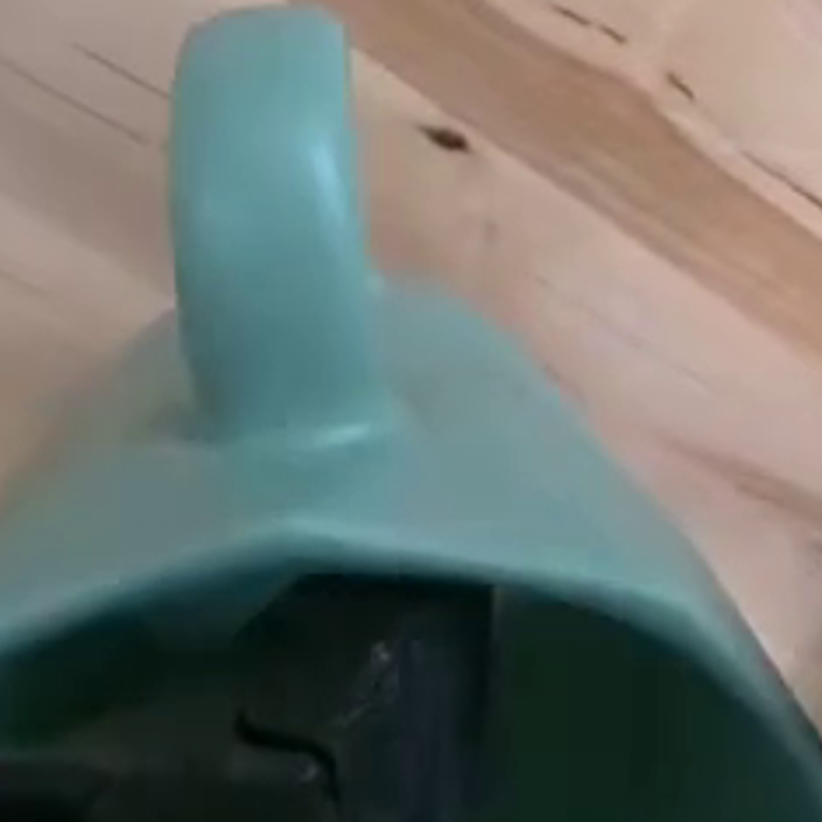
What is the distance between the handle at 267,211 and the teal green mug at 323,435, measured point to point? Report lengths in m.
That's roughly 0.018 m.
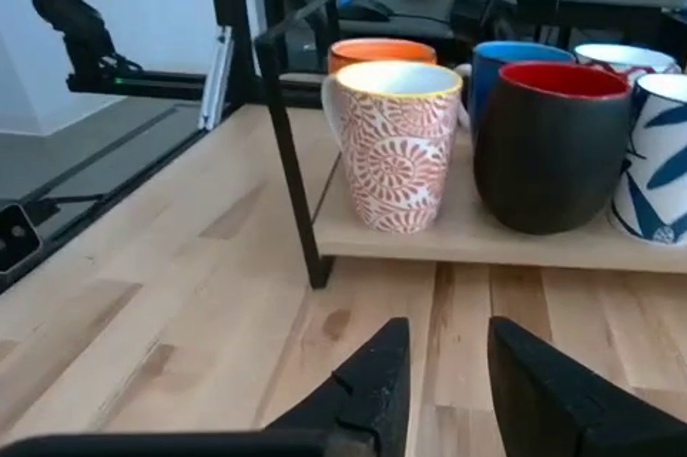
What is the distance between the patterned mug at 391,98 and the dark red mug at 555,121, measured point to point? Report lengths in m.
That's roughly 0.100 m.
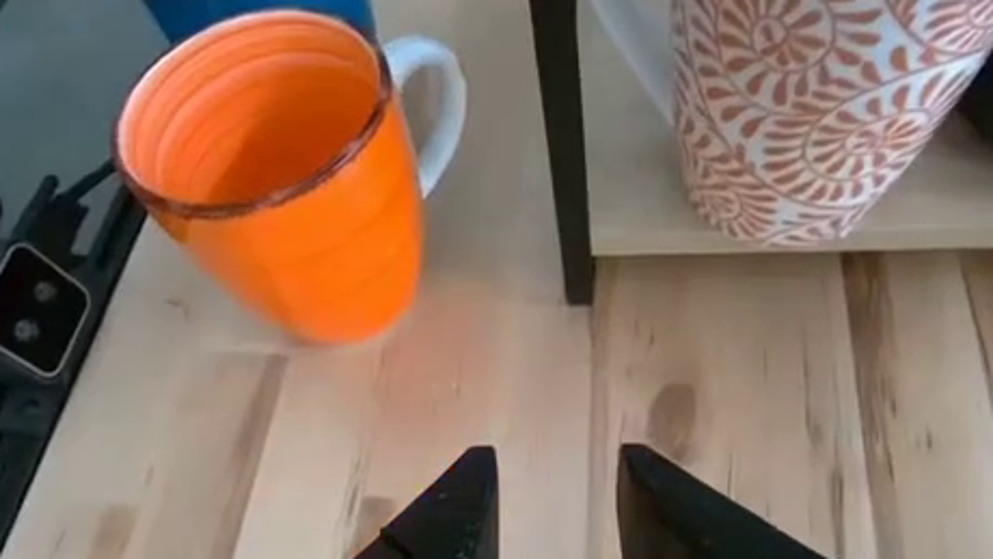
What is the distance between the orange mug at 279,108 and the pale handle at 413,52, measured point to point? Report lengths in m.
That's roughly 0.054 m.
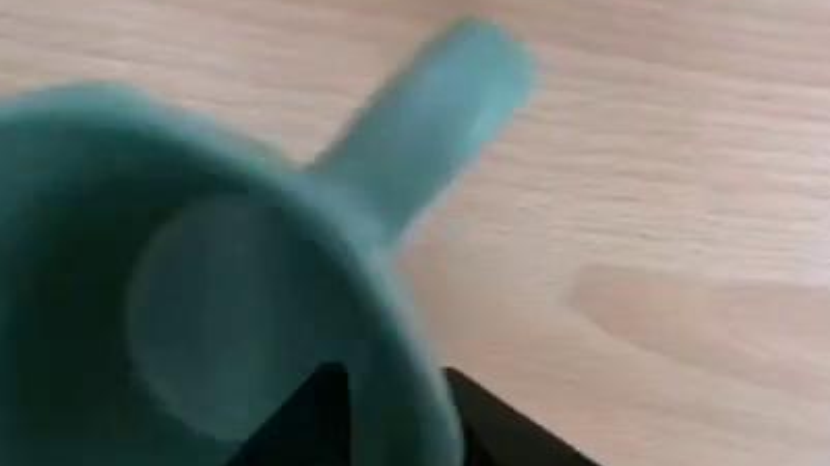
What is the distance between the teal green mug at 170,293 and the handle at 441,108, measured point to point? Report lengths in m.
That's roughly 0.089 m.
